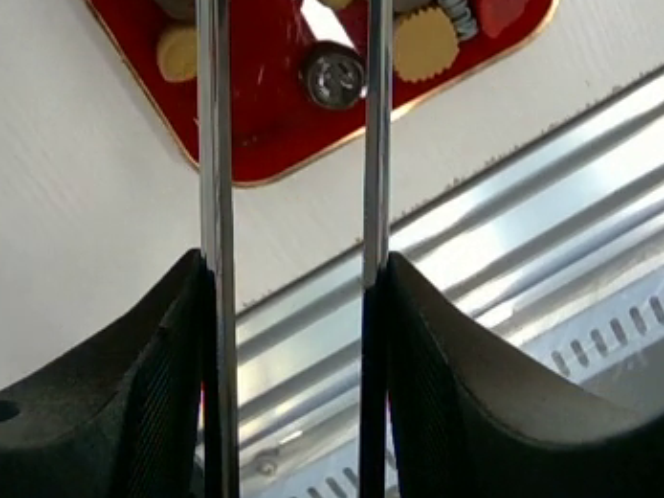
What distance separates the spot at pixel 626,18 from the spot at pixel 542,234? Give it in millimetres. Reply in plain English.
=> Around 104 mm, point to point.
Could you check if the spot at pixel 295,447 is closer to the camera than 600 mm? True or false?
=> true
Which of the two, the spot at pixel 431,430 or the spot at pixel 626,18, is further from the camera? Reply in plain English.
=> The spot at pixel 626,18 is further away.
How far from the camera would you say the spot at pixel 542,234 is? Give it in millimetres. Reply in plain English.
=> Estimated at 356 mm.
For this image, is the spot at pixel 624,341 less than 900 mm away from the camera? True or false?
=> true
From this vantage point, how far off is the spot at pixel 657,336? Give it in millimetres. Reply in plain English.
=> Approximately 387 mm.
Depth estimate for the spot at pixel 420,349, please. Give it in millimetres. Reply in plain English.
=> I'd estimate 102 mm.
